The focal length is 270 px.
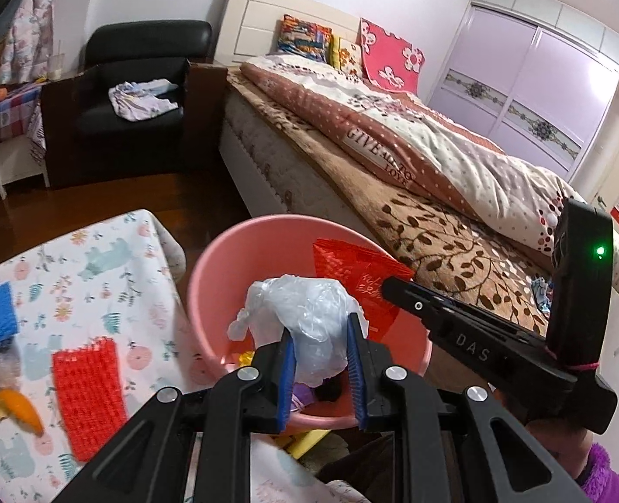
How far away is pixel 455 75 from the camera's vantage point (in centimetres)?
211.0

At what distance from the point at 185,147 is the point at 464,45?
2.918 metres

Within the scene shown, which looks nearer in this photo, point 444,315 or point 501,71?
point 444,315

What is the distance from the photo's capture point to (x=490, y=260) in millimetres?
397

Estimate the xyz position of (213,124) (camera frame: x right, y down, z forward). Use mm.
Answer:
(-452, -590, 1096)

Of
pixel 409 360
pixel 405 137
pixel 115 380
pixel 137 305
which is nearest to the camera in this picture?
pixel 115 380

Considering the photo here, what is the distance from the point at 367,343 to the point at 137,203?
1178 mm

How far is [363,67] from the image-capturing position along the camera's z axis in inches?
63.82

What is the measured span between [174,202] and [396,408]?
116.6 centimetres

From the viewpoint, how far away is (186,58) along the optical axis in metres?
1.147

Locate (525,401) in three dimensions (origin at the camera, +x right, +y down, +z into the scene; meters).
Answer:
(0.093, 0.065, 0.074)

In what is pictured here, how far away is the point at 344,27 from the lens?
1.457 m

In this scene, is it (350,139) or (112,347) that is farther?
(350,139)

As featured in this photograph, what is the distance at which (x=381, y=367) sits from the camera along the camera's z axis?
8.3cm

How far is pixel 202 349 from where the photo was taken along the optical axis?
0.538 feet

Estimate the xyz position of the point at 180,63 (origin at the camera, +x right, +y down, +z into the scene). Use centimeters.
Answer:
(-74.8, -106.2, 112.0)

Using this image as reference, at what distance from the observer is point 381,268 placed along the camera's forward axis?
0.206 m

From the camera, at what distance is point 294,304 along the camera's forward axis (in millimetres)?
118

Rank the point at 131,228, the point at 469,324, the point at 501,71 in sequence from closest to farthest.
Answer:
the point at 469,324, the point at 131,228, the point at 501,71

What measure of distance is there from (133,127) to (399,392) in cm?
125.0

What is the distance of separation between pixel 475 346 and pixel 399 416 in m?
0.065

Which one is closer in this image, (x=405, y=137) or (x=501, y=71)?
(x=405, y=137)

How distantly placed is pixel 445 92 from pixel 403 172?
2.723 m
